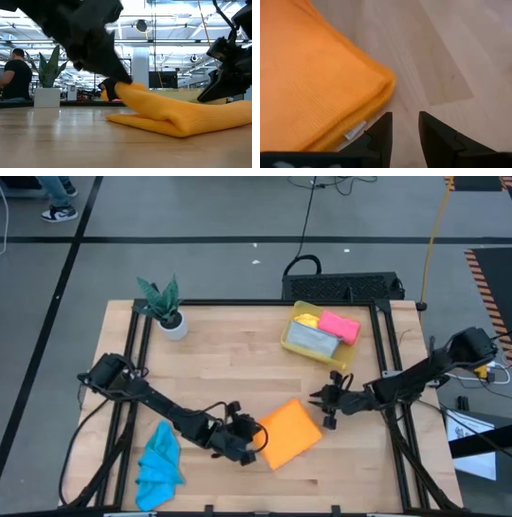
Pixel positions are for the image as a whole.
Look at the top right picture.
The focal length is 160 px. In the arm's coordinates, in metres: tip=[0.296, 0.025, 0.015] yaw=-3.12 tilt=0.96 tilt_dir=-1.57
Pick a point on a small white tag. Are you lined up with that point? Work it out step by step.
Small white tag: pixel (355, 131)
Where the gripper would land if lowered vertically: (400, 134)
Error right in the picture: about -0.038 m
Error up in the picture: about 0.000 m
Picture right, in the arm's axes = (cos(yaw), sin(yaw)) = (cos(-3.12), sin(-3.12)) = (-1.000, -0.022)
Picture up, in the arm's axes = (-sin(yaw), cos(yaw)) = (0.022, -1.000)
Move = error right * picture right + error up * picture up = -0.038 * (-1.000, -0.022) + 0.000 * (0.022, -1.000) = (0.038, 0.001) m
Target = tip + move = (0.296, 0.025) + (0.038, 0.001) = (0.334, 0.026) m
Length of the move = sqrt(0.038^2 + 0.001^2) = 0.038 m
Lined up (within 0.02 m)? 0.038 >= 0.02, so no
